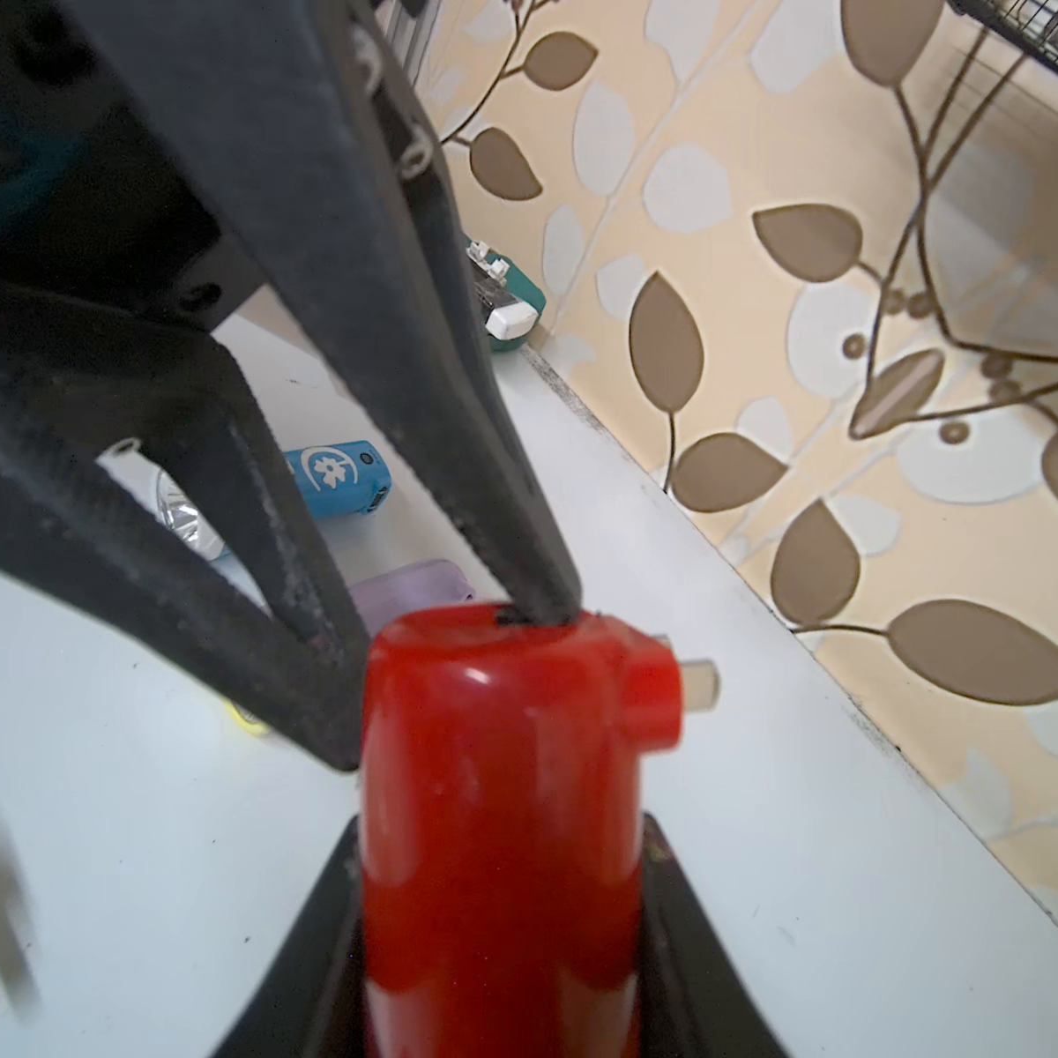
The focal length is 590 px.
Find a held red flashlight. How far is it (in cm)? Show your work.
Position in the image: (493, 823)
Edges: (361, 828), (642, 839)
Apparent span = sqrt((642 - 361)**2 + (839 - 828)**2) = 281 px
Physical span ~ 3.4 cm
Depth = focal length * physical span / apparent span = 590 * 3.4 / 281 = 7.1 cm
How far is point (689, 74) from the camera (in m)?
0.481
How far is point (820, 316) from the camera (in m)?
0.456
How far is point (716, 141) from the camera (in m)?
0.478
